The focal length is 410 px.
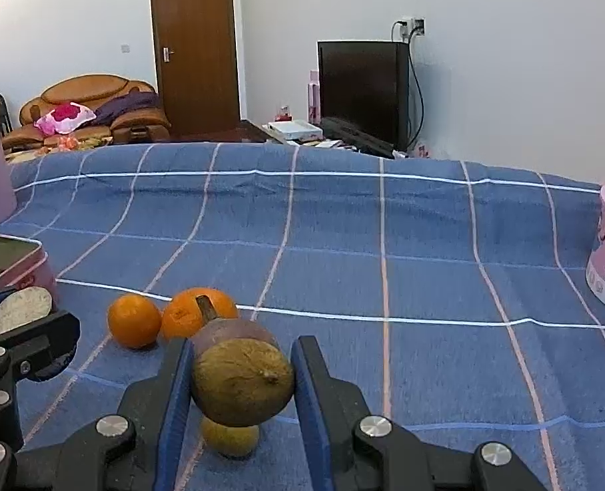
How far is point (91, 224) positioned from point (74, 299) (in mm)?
147

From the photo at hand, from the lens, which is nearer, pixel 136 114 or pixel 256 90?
pixel 136 114

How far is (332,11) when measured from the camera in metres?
2.125

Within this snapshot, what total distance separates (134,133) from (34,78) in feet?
5.325

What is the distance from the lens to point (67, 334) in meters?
0.145

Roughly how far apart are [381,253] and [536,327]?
152 mm

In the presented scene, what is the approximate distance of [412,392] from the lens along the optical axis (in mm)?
212

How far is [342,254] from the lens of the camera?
35.3 cm

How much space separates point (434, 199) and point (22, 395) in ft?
1.214

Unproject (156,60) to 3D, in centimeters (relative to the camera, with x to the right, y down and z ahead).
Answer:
(-147.9, -195.8, 379.1)

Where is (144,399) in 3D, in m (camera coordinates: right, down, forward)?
(-0.035, 0.036, 0.084)

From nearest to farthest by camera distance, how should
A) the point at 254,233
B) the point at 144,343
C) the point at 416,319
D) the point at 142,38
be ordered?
the point at 144,343, the point at 416,319, the point at 254,233, the point at 142,38

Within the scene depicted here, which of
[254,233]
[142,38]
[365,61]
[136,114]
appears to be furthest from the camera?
[142,38]

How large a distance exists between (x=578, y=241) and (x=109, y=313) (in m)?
0.418

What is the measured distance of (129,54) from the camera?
3641 mm

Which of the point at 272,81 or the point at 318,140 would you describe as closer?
the point at 318,140

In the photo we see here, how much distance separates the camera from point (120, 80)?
346.8cm

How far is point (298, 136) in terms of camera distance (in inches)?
83.61

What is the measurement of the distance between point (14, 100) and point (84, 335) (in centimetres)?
444.1

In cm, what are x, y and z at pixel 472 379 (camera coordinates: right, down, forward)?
(10.2, 7.8, 21.8)

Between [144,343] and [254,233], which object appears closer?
[144,343]

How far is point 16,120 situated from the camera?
341.0 cm

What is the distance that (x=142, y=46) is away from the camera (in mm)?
3666
